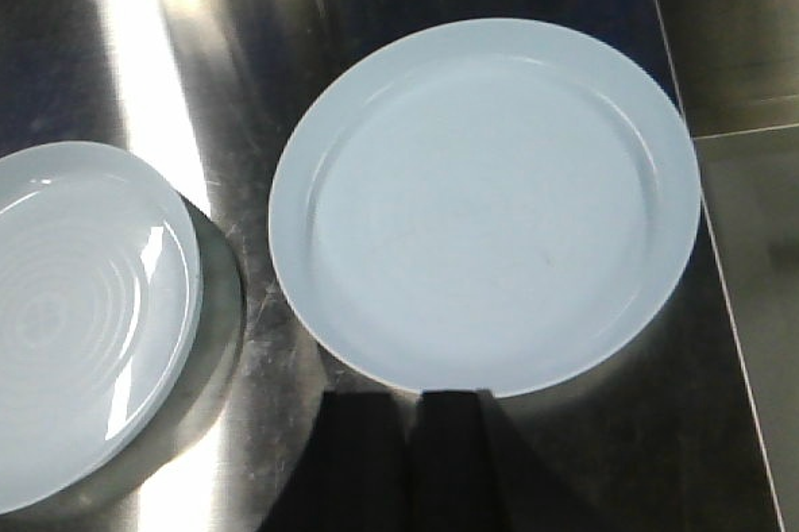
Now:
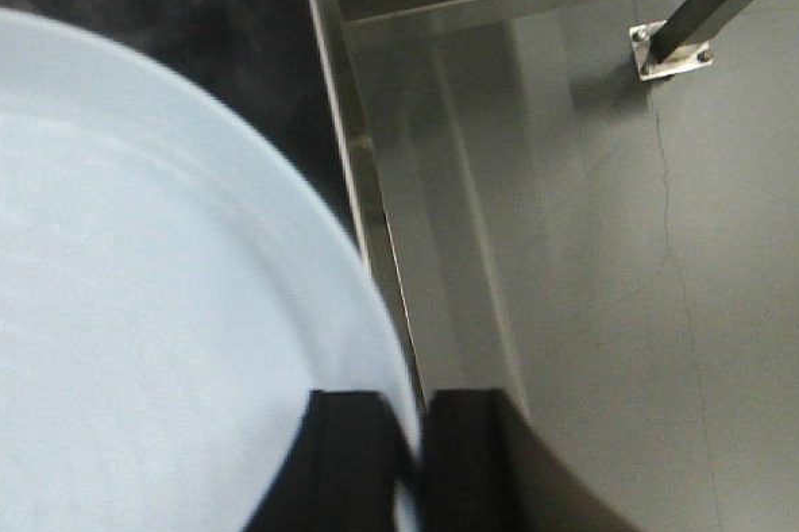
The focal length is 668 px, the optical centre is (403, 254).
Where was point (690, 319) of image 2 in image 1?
out of view
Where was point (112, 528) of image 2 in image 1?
[559, 238]
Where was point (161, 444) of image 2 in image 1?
[584, 206]
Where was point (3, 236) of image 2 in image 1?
[516, 121]
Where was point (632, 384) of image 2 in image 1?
out of view
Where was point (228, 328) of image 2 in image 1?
[619, 159]
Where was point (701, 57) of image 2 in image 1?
out of view
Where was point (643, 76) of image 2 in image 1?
out of view
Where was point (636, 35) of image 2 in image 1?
out of view
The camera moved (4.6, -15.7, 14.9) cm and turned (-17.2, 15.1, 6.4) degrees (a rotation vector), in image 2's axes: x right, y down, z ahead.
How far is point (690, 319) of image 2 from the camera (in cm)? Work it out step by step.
In image 1: out of view, so can't triangulate
Depth by eye ≈ 93.2 cm
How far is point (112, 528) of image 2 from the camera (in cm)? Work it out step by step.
In image 1: (559, 238)
Lens distortion: small
With the camera's turn undone = (559, 238) rotated by (17.2, -15.1, -6.4) degrees = (368, 24)
Disparity in y = 24 - 528 = -504 px
Pixels from centre = 24 - 254 = -230 px
Depth = (focal length * move down - pixels from centre * move ahead) / disparity = (668 * (-15.7) - (-230) * 14.9) / (-504) = (-10487.6 - (-3427)) / (-504) = -7060.6 / (-504) = 14.0 cm
